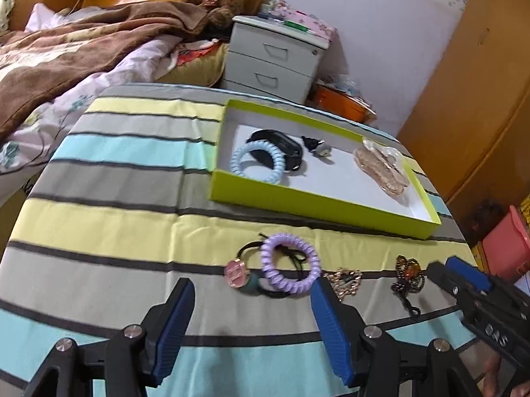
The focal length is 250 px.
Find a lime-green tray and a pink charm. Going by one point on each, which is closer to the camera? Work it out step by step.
Lime-green tray: at (316, 209), depth ≈ 22.3 cm
Pink charm: at (236, 272), depth ≈ 17.0 cm
Depths: 17.0 < 22.3
Closer: pink charm
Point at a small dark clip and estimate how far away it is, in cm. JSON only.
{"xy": [316, 145], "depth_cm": 29.7}
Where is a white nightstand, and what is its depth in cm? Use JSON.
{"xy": [276, 57], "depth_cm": 87.1}
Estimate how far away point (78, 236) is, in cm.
16.0
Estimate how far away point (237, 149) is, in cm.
24.6
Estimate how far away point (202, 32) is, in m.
0.872
